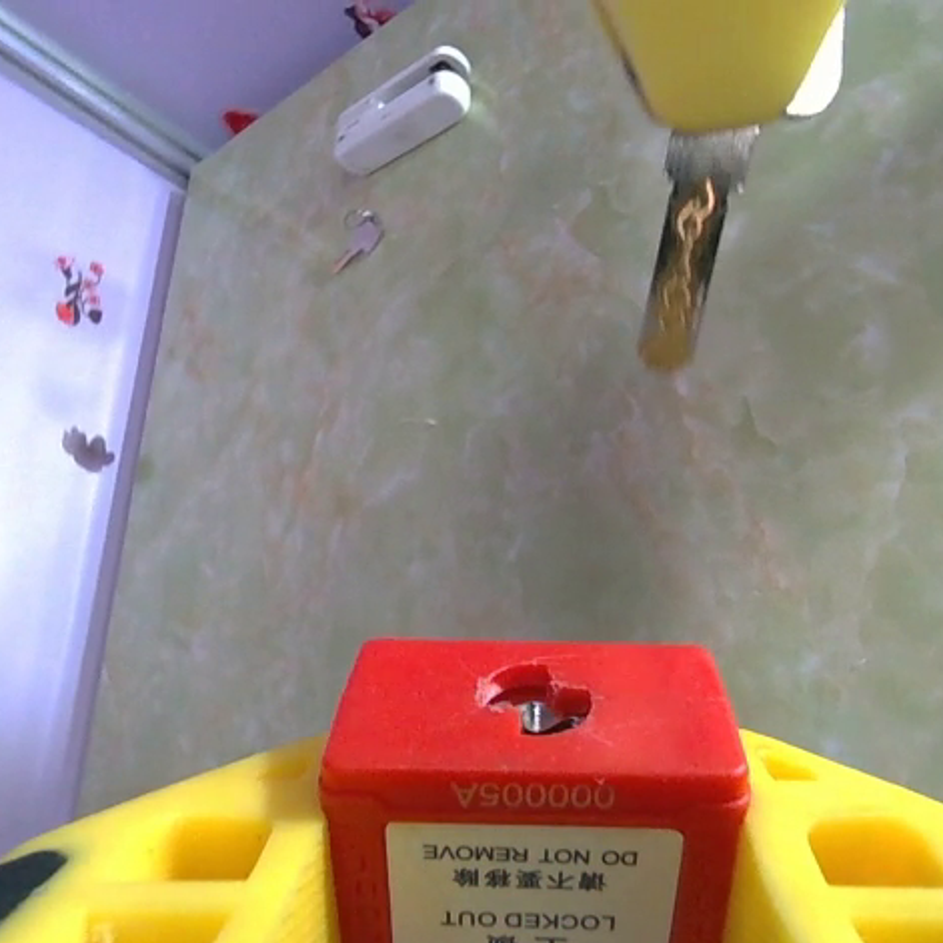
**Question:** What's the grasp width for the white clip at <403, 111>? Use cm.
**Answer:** About 4.7 centimetres across.

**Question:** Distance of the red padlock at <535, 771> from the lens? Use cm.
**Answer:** Maybe 6.8 centimetres.

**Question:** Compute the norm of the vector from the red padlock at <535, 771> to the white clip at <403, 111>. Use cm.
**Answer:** Just about 51.0 centimetres.

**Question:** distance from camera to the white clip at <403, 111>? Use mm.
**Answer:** I'd estimate 500 millimetres.

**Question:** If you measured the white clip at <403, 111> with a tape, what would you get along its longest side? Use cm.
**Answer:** It measures roughly 10.9 centimetres.

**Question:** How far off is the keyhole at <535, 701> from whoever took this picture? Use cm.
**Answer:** Estimated at 8.0 centimetres.

